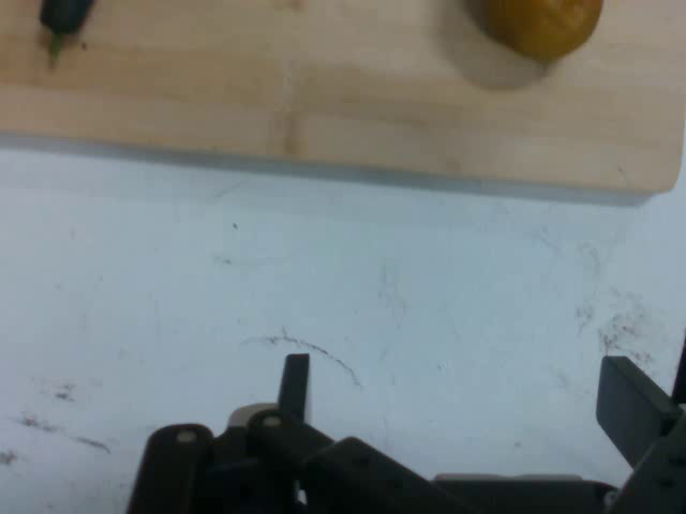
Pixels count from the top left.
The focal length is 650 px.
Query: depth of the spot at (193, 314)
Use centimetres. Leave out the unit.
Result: 32.7
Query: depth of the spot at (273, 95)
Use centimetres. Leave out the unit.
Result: 29.5
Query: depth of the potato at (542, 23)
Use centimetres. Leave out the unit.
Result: 26.9
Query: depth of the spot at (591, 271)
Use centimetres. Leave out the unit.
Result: 33.1
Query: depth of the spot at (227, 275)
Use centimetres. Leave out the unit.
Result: 32.5
